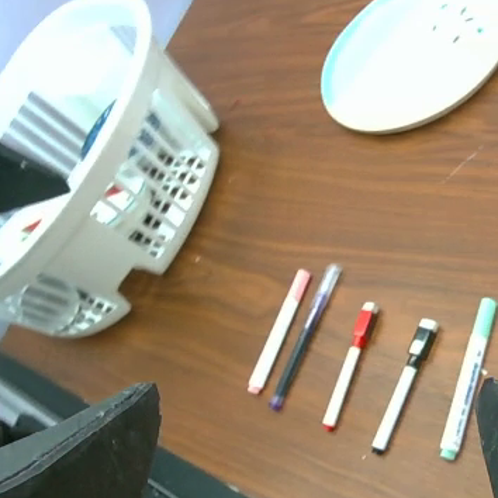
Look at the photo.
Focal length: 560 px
How much further along its pointing direction must the tool tip go to reach the level of the white pen at column 457, row 418?
A) 22.4 cm
B) 41.7 cm
C) 12.0 cm
Answer: C
Would the hand remain short of the green cap at column 488, row 305 following a 25 cm forward move along its axis?
A) No
B) Yes
Answer: A
Left of the end effector or right of it, where's the green cap at column 488, row 305?
A) left
B) right
Answer: B
left or right for the white pen at column 457, row 418
A) right
B) left
Answer: A
